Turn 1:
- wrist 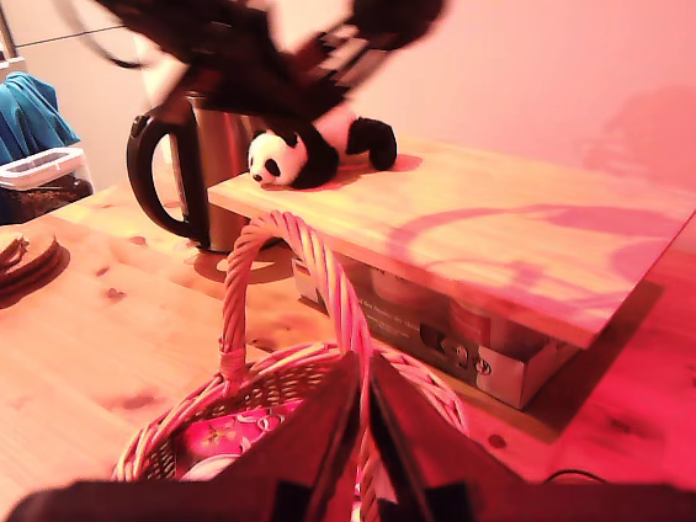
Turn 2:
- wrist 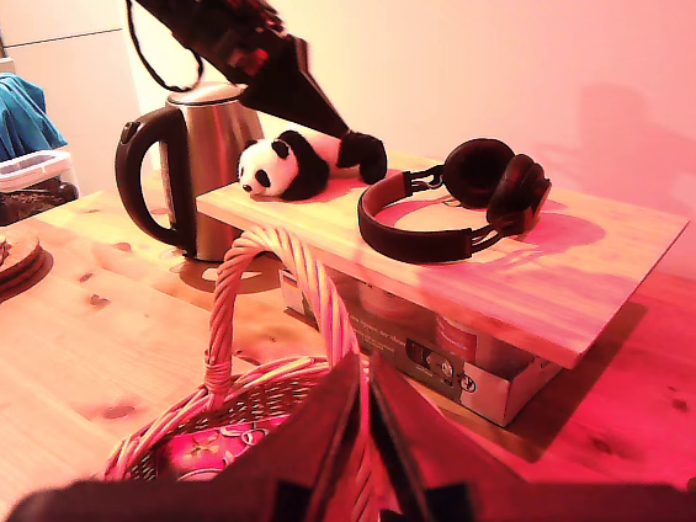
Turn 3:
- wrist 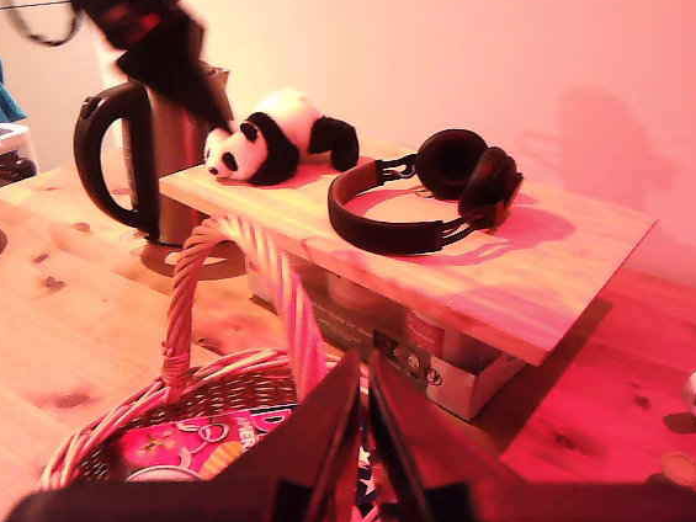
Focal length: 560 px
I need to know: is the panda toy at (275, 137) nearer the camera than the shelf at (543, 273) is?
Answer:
no
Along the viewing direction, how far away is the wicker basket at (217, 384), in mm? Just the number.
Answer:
394
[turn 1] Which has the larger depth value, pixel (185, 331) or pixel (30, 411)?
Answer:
pixel (185, 331)
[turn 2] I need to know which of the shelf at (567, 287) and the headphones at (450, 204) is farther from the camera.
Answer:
headphones
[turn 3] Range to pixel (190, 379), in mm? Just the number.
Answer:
378
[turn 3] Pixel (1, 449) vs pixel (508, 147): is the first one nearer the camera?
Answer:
yes
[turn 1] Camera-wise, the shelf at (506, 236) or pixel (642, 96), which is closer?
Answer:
shelf at (506, 236)
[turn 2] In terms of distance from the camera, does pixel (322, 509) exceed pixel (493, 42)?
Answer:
no
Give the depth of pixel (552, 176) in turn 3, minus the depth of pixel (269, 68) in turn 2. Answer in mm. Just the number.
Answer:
368
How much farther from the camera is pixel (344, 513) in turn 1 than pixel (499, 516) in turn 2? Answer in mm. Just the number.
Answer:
48
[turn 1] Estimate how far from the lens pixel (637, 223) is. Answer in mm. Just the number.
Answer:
517
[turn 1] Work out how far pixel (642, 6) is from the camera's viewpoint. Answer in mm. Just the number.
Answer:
656
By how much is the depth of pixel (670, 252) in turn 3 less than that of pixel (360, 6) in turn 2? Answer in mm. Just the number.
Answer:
119
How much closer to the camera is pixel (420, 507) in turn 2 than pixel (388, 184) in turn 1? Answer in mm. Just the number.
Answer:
569
